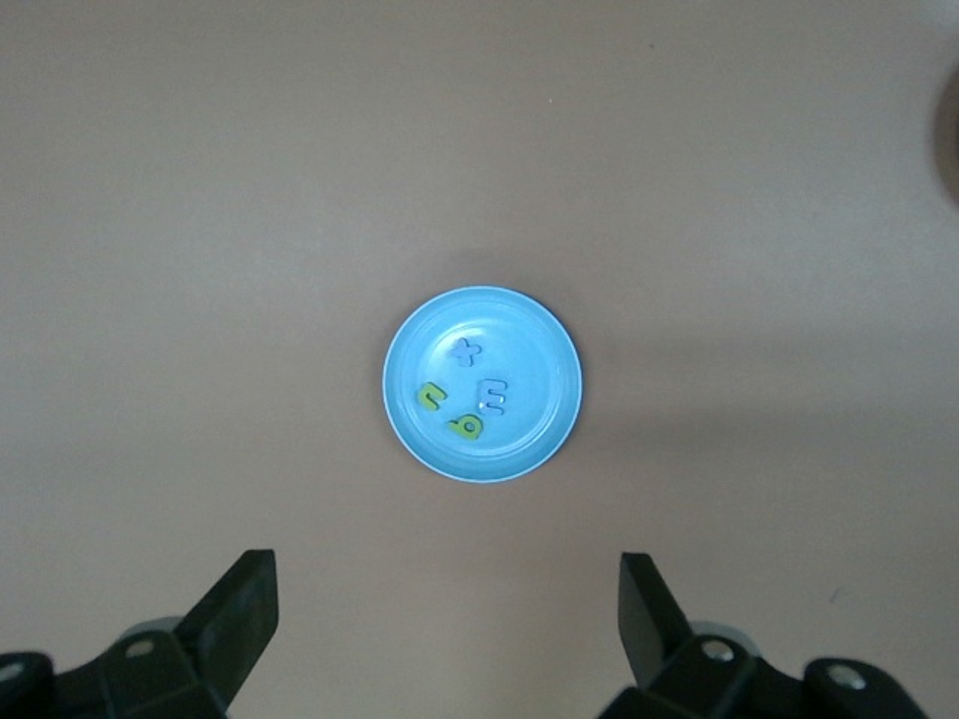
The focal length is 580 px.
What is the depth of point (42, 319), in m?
0.615
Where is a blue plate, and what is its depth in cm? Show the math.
Position in the image: (481, 373)
Endpoints: (384, 384), (582, 384)
Size in pixels = 582 - 384 = 198 px
Actual size: about 19.9 cm
Distance = focal length * actual size / size in pixels = 580 * 19.9 / 198 = 58.3 cm
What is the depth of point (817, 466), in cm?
60.7
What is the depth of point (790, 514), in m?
0.614
